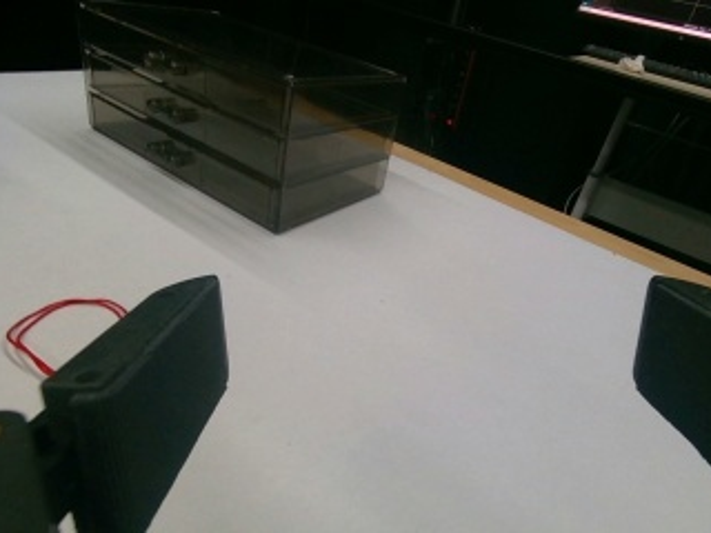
### What's the camera depth reading for the spot at pixel <545, 283>?
A: 84.2 centimeters
B: 35.4 centimeters
C: 54.6 centimeters
D: 22.9 centimeters
B

### What is the true 3D distance from the spot at pixel <681, 465> to the spot at pixel <487, 156>?
A: 189.8 centimeters
B: 353.5 centimeters
A

### Depth to the spot at pixel <129, 478>, please.
A: 6.5 centimeters
B: 3.4 centimeters
A

### What's the depth to the spot at pixel <487, 156>?
A: 108.1 centimeters
B: 58.7 centimeters
C: 199.4 centimeters
D: 367.6 centimeters
C

### Can you measure the spot at pixel <129, 478> to the spot at pixel <563, 287>?
A: 9.6 centimeters
B: 34.1 centimeters
C: 18.1 centimeters
D: 5.1 centimeters
B

### Looking at this photo, is the spot at pixel <458, 127> farther from the camera than the spot at pixel <563, 287>?
A: No
B: Yes
B

### how far away is the spot at pixel <681, 465> from the camera in this shot
A: 22.5 centimeters
B: 36.0 centimeters
A

### Where along the depth axis is the spot at pixel <112, 125>, counting from the camera?
A: 28.3 centimeters
B: 42.7 centimeters
B

